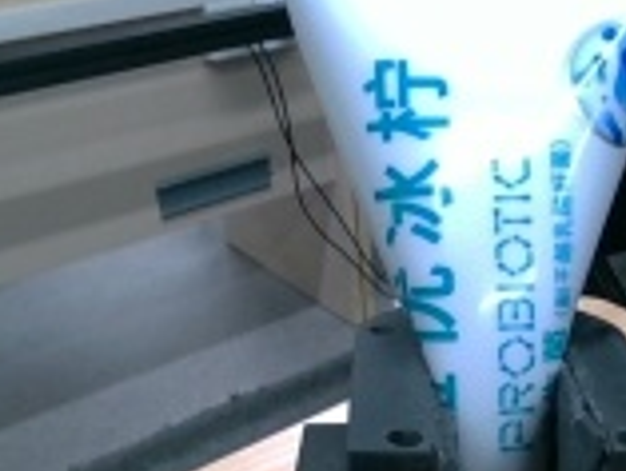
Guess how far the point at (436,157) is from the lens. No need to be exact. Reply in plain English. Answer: From the viewpoint of this photo, the point at (436,157) is 8 cm away.
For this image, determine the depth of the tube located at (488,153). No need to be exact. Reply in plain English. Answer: The tube located at (488,153) lies at roughly 8 cm from the camera.
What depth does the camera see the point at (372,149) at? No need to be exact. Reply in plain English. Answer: The distance from the camera to the point at (372,149) is 8 cm.
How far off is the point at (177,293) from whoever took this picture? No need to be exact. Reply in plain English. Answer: Judging by eye, the point at (177,293) is 196 cm from the camera.
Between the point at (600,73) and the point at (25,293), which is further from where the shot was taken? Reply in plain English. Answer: In this photo, of the point at (25,293) and the point at (600,73), the more distant one is the point at (25,293).
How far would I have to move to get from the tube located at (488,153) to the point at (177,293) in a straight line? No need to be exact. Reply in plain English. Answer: distance from the tube located at (488,153) to the point at (177,293) is roughly 190 cm
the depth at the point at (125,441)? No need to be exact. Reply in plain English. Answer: The point at (125,441) sits 148 cm from the camera.
